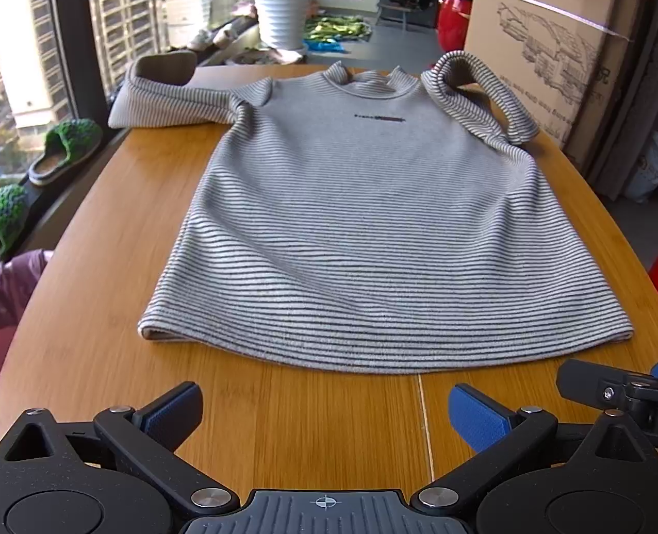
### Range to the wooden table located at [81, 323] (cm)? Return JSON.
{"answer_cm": 20.9}

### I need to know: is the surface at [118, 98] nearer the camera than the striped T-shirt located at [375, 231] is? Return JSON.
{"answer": false}

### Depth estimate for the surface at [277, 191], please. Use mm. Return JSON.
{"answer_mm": 298}

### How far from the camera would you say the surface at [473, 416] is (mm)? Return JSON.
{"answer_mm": 113}

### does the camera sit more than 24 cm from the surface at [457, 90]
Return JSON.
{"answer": true}

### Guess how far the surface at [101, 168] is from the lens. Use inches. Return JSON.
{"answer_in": 35.5}

